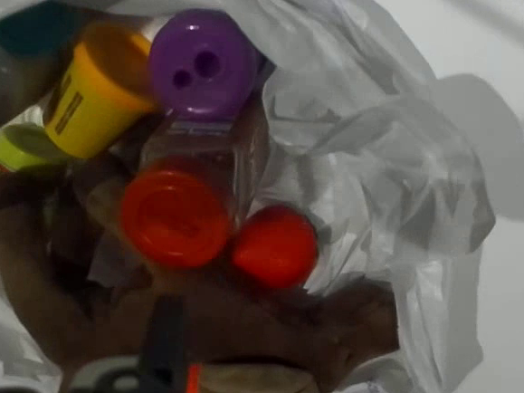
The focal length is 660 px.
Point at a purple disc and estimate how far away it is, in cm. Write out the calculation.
Pixel: (202, 56)
Endpoints: (148, 61), (257, 66)
Apparent size = √((257 − 148)² + (66 − 61)²) = 109 px
True size ≈ 4.5 cm
Depth = focal length × true size / apparent size = 660 × 4.5 / 109 = 27.2 cm
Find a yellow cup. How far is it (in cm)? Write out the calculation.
Pixel: (106, 99)
Endpoints: (81, 158), (136, 32)
Apparent size = √((136 − 81)² + (158 − 32)²) = 137 px
True size ≈ 6.8 cm
Depth = focal length × true size / apparent size = 660 × 6.8 / 137 = 32.8 cm
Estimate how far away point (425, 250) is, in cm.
28.3
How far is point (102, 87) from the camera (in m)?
0.298
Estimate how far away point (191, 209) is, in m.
0.252
